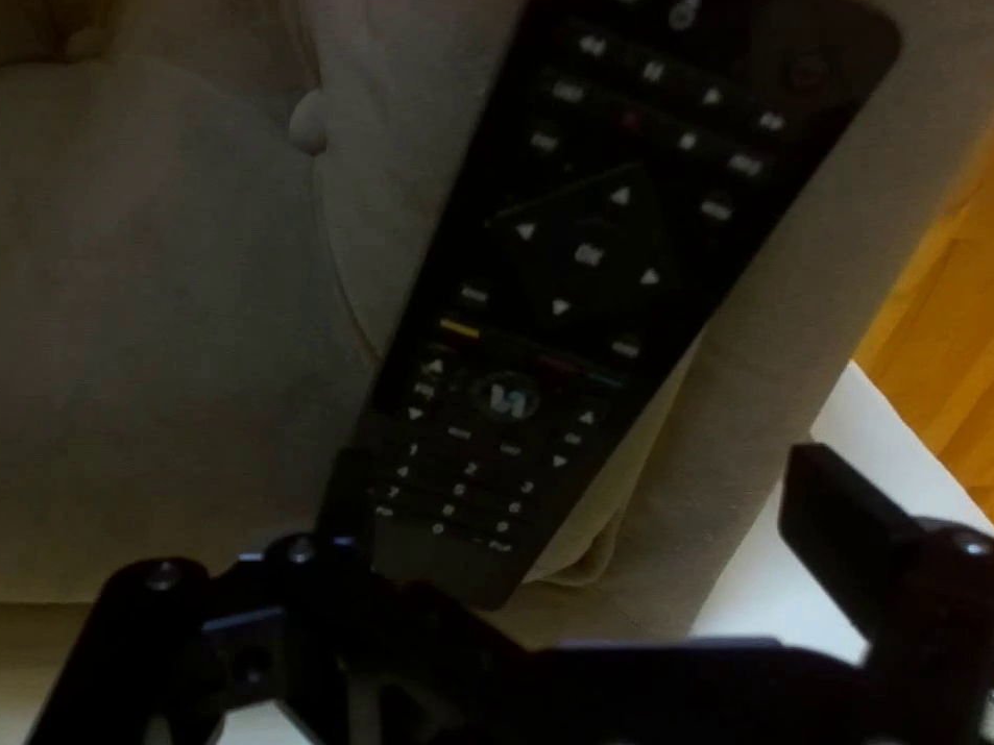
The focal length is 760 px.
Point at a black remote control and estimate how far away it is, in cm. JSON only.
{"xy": [673, 105], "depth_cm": 12.3}
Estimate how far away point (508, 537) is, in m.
0.193
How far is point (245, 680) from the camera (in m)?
0.114
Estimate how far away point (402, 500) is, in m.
0.190
